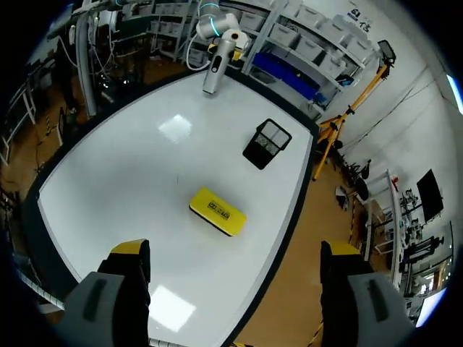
1. What's the end-to-end length of the eraser @ column 217, row 211?
11 centimeters
2. What's the end-to-end length of the pen cup @ column 265, row 143?
12 centimeters
3. How wide is the pen cup @ column 265, row 143, so I know how far to open the claw?
7 centimeters
4. For the eraser @ column 217, row 211, is its width over 9 centimeters? Yes or no?
No
5. Is it the eraser @ column 217, row 211 or the pen cup @ column 265, row 143 that's farther from the camera?
The pen cup
